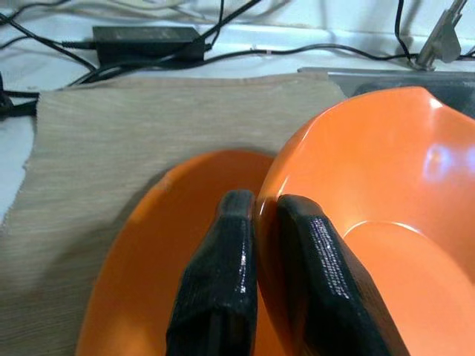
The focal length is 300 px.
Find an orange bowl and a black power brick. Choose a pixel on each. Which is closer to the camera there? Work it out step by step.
Orange bowl: pixel (390, 222), depth: about 18.0 cm
Black power brick: pixel (117, 44), depth: about 34.7 cm
Compare the depths: 18.0 < 34.7
Answer: orange bowl
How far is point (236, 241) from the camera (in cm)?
6.7
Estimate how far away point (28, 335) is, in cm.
14.0
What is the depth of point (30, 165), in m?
0.22
